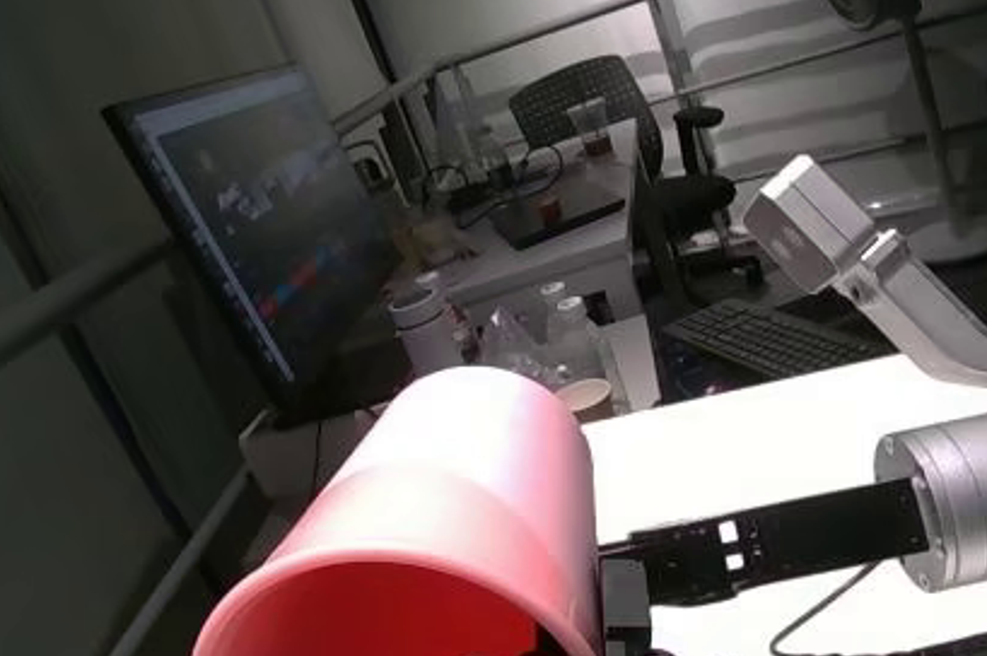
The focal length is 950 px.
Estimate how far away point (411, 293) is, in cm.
125.7
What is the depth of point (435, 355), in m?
1.217
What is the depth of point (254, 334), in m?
1.034
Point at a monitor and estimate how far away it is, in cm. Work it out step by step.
Pixel: (249, 218)
Opposite edges: (200, 87), (346, 337)
Span in the image = sqrt((346 - 200)^2 + (337 - 87)^2) = 290 px
True span ≈ 36.6 cm
Depth = focal length * true span / span in the image = 950 * 36.6 / 290 = 119.9 cm
